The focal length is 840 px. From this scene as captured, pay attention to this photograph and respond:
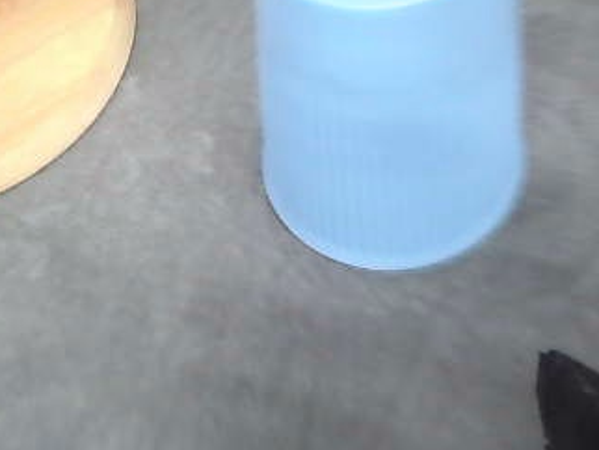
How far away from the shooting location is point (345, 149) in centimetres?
21.6

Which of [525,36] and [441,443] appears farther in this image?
[525,36]

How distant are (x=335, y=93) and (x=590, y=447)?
0.114 m

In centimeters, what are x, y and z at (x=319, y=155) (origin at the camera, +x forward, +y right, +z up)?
(22.4, 0.5, 1.9)

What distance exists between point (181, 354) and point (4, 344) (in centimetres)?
5.8

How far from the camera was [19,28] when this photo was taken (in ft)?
1.012

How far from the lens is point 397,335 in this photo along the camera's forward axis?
255 millimetres

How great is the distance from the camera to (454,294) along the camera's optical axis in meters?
0.259

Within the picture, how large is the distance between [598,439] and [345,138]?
0.122m

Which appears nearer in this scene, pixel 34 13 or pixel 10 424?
pixel 10 424

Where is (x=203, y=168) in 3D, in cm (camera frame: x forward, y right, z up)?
(28.7, -3.3, 2.0)

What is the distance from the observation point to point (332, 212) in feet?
0.806

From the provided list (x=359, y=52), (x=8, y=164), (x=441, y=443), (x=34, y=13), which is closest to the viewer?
(x=359, y=52)

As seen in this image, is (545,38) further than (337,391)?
Yes

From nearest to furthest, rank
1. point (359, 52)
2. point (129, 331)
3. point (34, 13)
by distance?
point (359, 52)
point (129, 331)
point (34, 13)

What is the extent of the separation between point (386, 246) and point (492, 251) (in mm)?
35

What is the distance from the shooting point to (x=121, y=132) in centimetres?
29.7

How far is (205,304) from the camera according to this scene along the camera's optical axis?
26.5 centimetres

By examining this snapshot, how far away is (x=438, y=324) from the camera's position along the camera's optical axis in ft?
0.838

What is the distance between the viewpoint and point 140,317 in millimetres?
265

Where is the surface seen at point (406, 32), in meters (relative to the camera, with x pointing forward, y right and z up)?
(0.180, 0.023, 0.041)

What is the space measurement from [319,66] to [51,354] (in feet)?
0.437

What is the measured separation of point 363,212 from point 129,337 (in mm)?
84
